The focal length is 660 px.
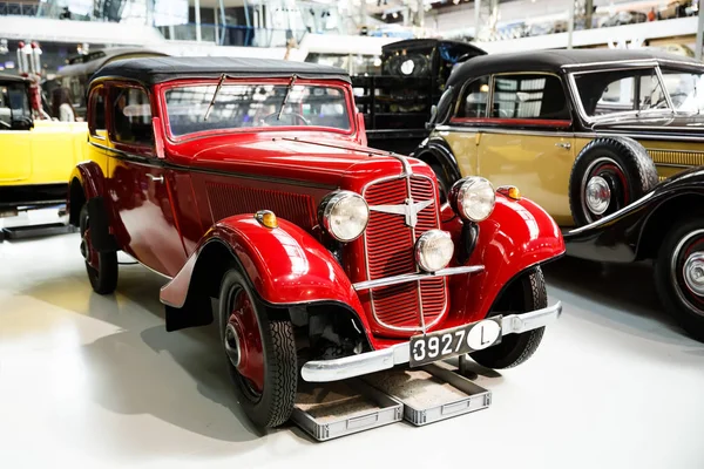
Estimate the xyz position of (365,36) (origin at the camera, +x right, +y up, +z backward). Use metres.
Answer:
(0.41, 5.98, -19.97)

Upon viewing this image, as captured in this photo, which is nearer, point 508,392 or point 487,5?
point 508,392

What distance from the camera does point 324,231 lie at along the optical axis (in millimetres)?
2975

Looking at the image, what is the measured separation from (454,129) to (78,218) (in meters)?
3.46

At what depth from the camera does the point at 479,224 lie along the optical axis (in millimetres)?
3264

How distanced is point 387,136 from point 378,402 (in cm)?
600

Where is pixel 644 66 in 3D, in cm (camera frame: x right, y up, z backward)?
(235, 135, -530)

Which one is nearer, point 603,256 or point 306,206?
point 306,206

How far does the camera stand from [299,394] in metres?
3.13

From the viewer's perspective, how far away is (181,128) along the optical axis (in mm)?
3908

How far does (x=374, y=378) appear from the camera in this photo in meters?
3.33

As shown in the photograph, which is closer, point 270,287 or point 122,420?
point 270,287

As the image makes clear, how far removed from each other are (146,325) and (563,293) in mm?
3020

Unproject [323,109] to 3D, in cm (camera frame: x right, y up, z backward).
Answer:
(-19, 81, -427)

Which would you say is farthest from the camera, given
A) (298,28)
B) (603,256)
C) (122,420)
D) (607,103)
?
(298,28)

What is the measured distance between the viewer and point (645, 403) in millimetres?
3137

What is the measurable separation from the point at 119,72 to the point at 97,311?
5.42 feet

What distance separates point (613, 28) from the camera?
53.2 ft

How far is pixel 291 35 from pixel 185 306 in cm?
1657

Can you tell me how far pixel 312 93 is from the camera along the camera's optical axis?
4.25 metres

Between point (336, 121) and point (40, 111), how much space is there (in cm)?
773

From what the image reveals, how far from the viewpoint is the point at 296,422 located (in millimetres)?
2949

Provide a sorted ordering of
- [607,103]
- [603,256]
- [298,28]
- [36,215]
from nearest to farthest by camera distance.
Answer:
[603,256], [607,103], [36,215], [298,28]
